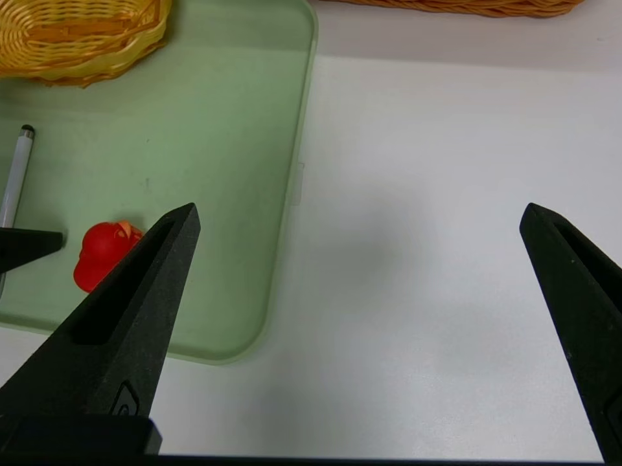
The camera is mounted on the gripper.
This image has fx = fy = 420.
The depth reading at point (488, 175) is 27.2 cm.
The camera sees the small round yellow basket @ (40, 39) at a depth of 32.7 cm.
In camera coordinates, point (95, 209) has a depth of 30.6 cm.
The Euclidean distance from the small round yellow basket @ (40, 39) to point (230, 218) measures 21.0 cm.
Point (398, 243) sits 27.1 cm from the camera.
